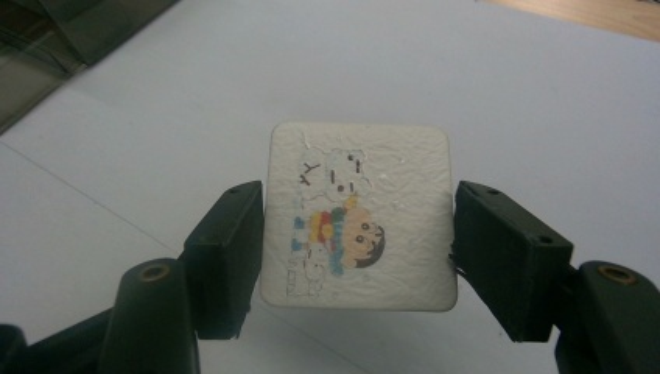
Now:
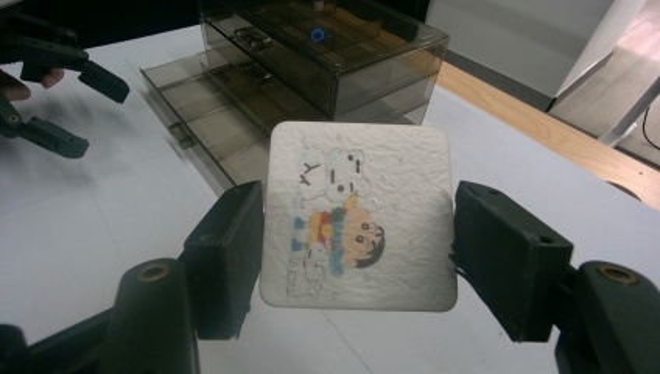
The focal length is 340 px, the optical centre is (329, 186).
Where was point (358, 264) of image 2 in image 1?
moved
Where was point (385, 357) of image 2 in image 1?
[161, 214]
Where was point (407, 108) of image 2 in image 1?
out of view
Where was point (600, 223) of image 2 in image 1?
[392, 18]
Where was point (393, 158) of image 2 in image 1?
moved
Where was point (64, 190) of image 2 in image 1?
out of view
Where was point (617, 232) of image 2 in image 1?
[408, 21]
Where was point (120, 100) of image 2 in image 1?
out of view
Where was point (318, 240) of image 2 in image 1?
moved
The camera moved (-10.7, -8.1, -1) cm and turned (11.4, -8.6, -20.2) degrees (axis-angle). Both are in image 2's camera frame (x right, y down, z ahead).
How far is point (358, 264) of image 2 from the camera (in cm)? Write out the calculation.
Same point in image 1: it moved, so can't triangulate
Depth by eye: about 9.2 cm
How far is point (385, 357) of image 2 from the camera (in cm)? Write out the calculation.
Same point in image 1: (161, 214)
Lens distortion: small
Corrected for the turn = (161, 214) rotated by (-11.4, 8.6, 20.2) degrees = (206, 229)
Shift in x = 206 - 385 = -179 px
Pixels from centre = 206 - 329 = -123 px
Depth = (focal length * move right - pixels from centre * move ahead) / shift = (340 * (-10.7) - (-123) * (-1)) / (-179) = (-3638 - 123) / (-179) = -3761 / (-179) = 21.0 cm
